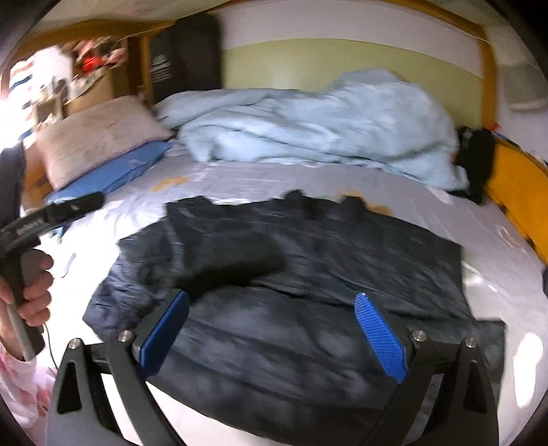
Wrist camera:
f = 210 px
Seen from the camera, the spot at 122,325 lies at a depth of 19.0 centimetres.
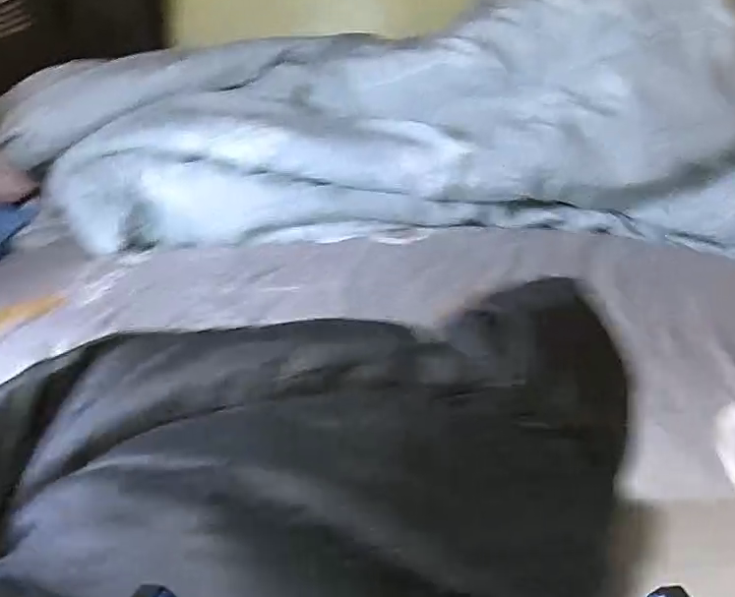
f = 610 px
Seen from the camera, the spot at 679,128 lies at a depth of 55.3 centimetres.
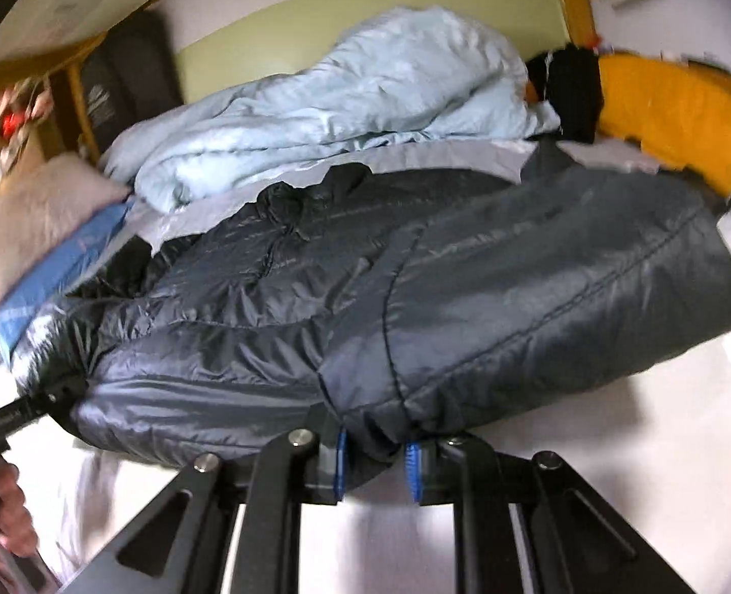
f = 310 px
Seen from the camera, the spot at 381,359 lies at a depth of 8.5 centimetres.
